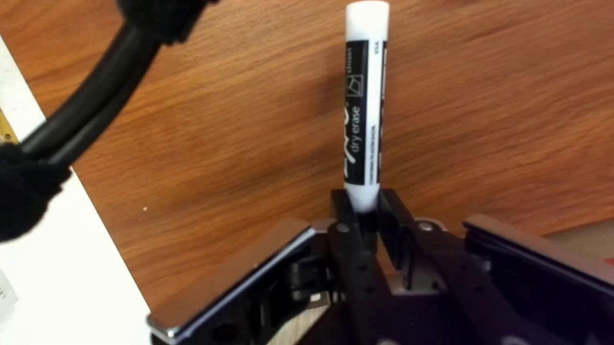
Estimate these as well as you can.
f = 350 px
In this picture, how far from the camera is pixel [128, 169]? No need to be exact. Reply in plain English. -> The distance between the lens and pixel [128, 169] is 22cm.
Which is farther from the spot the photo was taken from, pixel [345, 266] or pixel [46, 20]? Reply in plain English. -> Of pixel [345, 266] and pixel [46, 20], the more remote from the camera is pixel [46, 20].
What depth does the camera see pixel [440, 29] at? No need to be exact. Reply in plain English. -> Pixel [440, 29] lies at roughly 18cm from the camera.
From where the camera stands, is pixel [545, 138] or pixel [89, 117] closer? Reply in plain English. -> For pixel [545, 138] versus pixel [89, 117], closer to the camera is pixel [89, 117].
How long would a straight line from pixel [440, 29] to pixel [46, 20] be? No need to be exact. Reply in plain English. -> Pixel [440, 29] and pixel [46, 20] sit about 21cm from each other.
